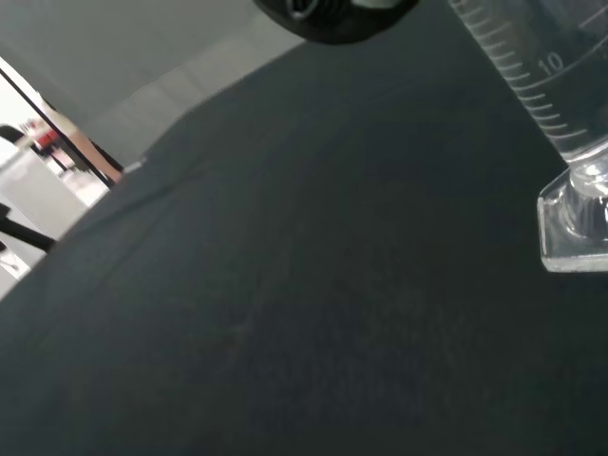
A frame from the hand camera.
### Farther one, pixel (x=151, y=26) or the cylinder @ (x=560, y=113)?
pixel (x=151, y=26)

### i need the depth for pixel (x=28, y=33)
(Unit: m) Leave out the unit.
2.134

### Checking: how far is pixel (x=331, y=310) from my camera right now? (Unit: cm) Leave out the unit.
25.3

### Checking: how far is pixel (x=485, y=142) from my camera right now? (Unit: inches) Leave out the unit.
11.3

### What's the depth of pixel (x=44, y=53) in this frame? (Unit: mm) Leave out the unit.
2183

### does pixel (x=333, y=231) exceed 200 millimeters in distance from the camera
yes

